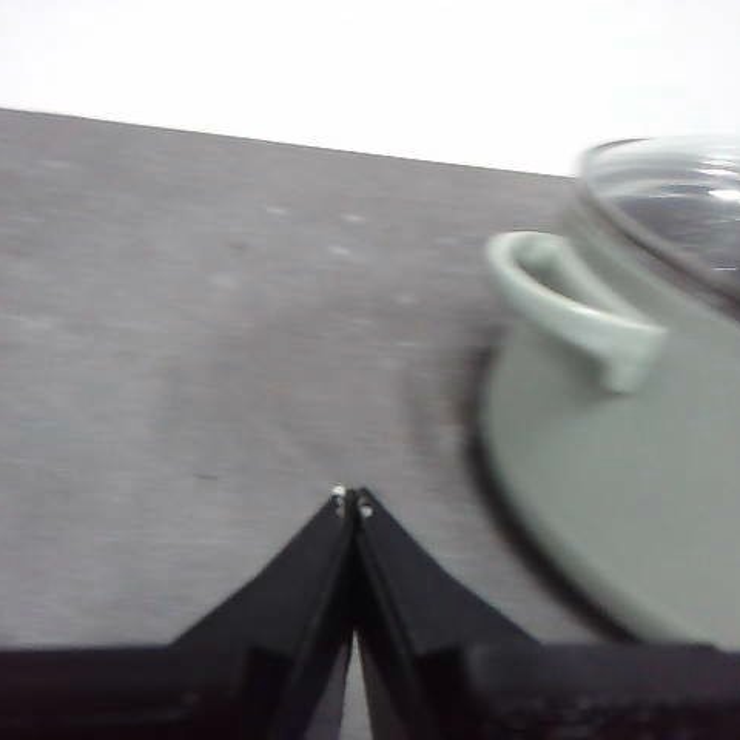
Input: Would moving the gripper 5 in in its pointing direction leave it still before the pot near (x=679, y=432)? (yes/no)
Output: no
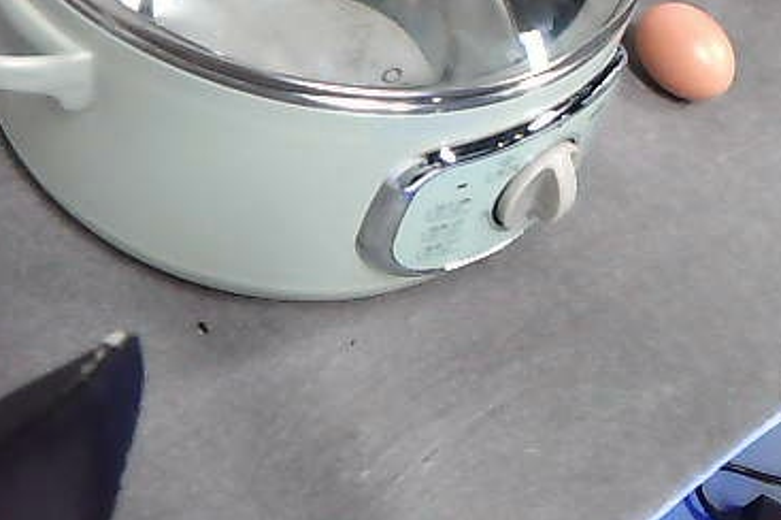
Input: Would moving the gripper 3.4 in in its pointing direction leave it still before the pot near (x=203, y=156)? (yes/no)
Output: yes
